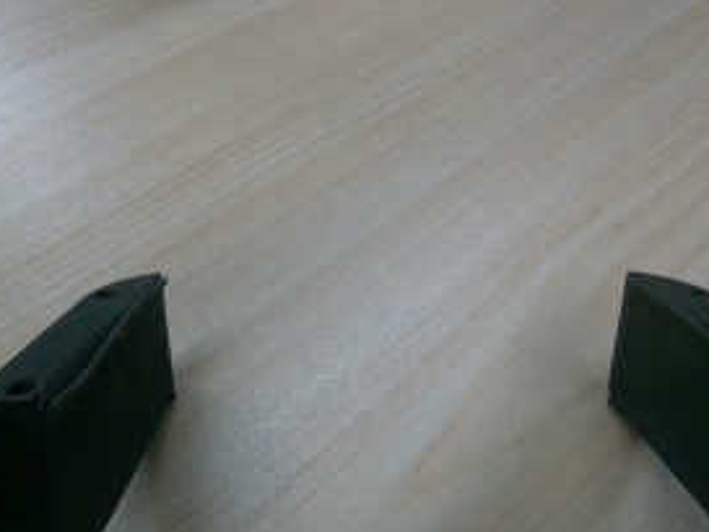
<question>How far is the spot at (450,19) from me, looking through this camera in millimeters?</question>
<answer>167 mm.</answer>
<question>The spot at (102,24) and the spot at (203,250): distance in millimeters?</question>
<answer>90 mm.</answer>
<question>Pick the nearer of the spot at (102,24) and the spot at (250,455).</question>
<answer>The spot at (250,455).</answer>
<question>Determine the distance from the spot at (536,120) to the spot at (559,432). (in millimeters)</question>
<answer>80 mm.</answer>
